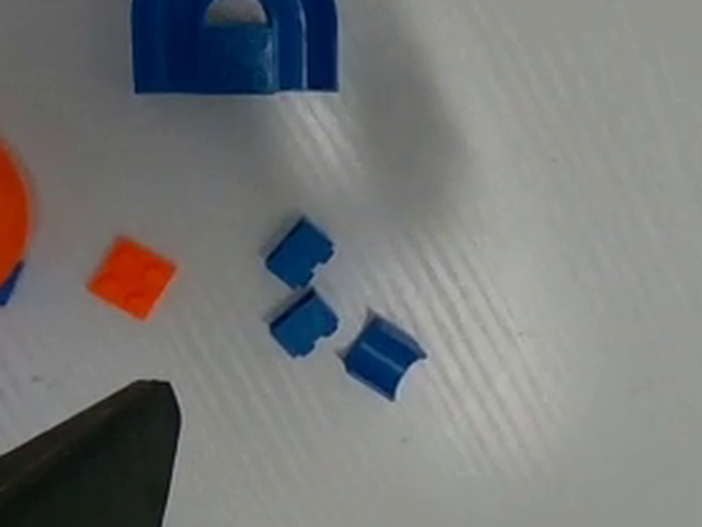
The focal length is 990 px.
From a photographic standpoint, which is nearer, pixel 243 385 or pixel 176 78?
pixel 176 78

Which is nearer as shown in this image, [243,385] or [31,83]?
[31,83]

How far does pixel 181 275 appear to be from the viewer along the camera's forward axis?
260 millimetres

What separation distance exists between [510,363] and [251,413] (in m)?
0.073

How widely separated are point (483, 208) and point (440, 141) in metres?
0.022

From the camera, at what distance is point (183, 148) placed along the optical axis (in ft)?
0.829

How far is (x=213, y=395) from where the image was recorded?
26.8cm

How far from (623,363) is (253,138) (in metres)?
0.123

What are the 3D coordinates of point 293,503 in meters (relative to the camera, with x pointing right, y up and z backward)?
(-0.015, -0.067, -0.278)

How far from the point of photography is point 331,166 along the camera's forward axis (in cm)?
25.8

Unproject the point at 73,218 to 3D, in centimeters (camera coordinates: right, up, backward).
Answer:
(-6.7, 1.1, -25.3)

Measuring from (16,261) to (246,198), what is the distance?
0.056m

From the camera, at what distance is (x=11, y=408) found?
26.3 centimetres

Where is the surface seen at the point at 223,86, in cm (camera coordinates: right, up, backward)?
(-2.9, 4.1, -23.3)

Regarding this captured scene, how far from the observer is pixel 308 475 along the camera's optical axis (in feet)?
0.910

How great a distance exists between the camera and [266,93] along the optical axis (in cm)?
23.5

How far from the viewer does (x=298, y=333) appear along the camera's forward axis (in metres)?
0.261

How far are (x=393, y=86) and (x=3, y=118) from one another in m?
0.094

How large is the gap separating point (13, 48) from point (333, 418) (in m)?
0.123

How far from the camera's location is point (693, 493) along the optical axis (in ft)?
0.964
